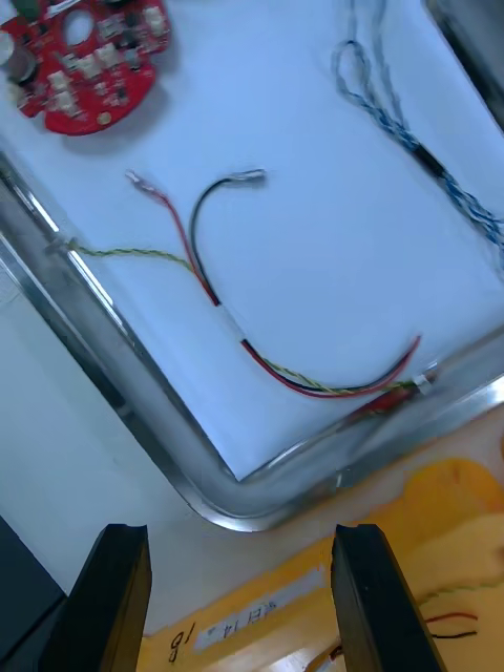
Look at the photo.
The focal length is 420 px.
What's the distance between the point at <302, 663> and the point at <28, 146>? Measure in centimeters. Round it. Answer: They're about 36 centimeters apart.
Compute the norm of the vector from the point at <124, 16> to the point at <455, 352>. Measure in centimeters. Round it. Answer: Around 23 centimeters, point to point.
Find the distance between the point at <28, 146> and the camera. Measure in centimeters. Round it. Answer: Depth: 23 centimeters.
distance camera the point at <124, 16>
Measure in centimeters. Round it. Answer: About 20 centimeters from the camera.
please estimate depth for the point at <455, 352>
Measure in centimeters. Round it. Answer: 21 centimeters or so.
